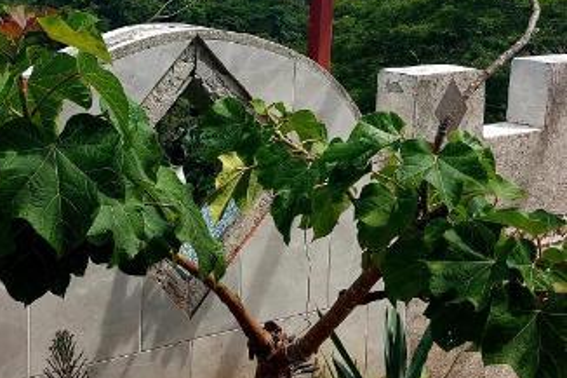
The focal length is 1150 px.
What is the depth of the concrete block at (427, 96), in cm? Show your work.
Edge pixels: (375, 103), (484, 103)
Actual span ≈ 37.8 cm
Span in the image = 484 - 375 = 109 px
Distance = focal length × actual span / span in the image = 1150 × 37.8 / 109 = 398.8 cm
